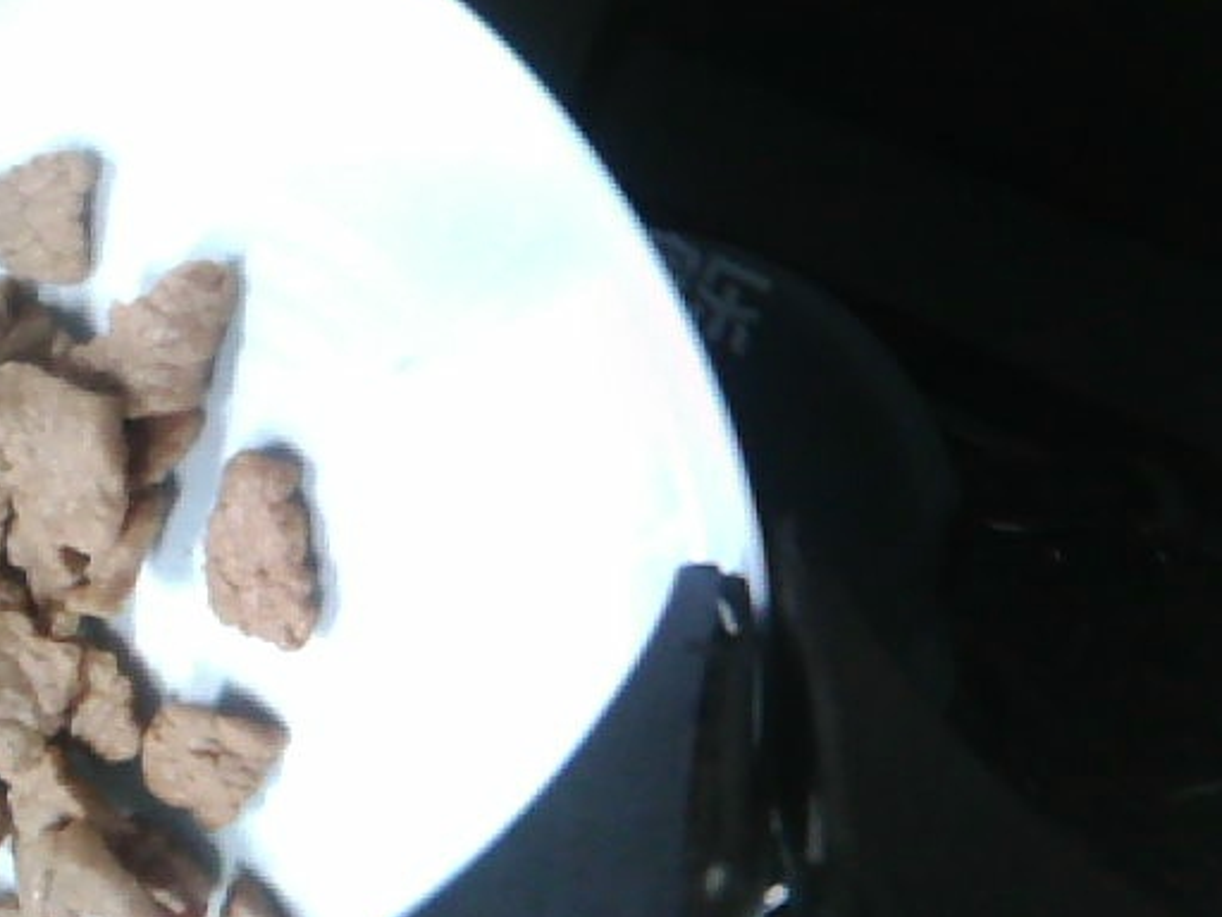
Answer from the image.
how long is the meat at [258, 569]
0.023 m
Checking: how far is the meat at [258, 569] from my camera right now?
0.150 m
